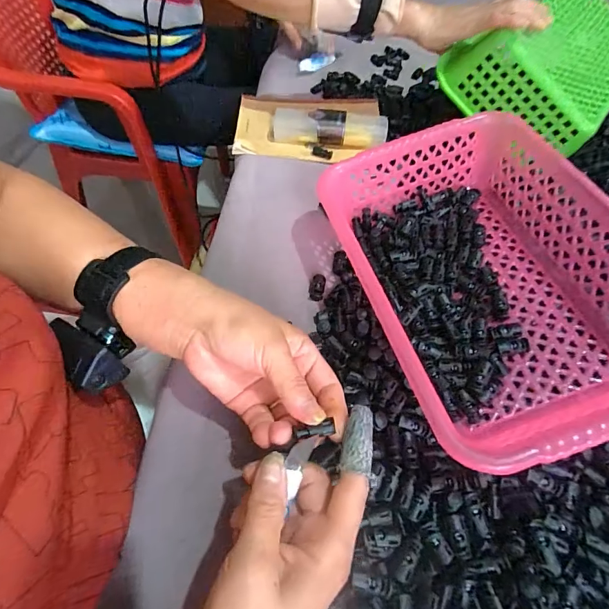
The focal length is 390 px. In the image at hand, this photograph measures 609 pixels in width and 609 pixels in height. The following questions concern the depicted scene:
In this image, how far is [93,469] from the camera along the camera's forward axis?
0.276 m

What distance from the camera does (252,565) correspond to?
0.671 ft

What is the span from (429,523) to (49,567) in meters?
0.231

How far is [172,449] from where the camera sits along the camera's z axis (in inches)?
12.46

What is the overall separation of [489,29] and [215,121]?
1.775ft

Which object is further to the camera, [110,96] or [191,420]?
[110,96]

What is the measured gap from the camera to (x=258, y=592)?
0.655ft

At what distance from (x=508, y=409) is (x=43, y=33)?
1.129 m

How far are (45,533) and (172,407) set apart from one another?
0.143 m

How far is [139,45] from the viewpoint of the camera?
675 millimetres

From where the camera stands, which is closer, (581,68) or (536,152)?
(536,152)

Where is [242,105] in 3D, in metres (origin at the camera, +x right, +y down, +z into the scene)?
(-0.093, -0.300, 0.589)

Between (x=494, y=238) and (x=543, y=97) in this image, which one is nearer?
(x=494, y=238)

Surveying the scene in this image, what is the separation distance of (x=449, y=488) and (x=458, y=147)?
1.086 ft

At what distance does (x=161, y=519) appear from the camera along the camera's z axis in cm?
28.9

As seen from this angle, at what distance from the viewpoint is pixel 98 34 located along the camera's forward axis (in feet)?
2.150

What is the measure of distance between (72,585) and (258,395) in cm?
15.6

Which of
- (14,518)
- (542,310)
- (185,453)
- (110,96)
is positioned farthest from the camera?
(110,96)

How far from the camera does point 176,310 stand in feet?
0.895

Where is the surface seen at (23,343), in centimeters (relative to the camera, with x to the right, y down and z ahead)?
(-14.2, 2.0, 20.0)

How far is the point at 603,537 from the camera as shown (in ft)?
0.934

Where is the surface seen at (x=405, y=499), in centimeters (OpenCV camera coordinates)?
(7.2, 14.0, 28.5)

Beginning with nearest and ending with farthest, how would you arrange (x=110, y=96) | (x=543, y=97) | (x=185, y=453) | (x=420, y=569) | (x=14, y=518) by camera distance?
(x=14, y=518) < (x=420, y=569) < (x=185, y=453) < (x=543, y=97) < (x=110, y=96)
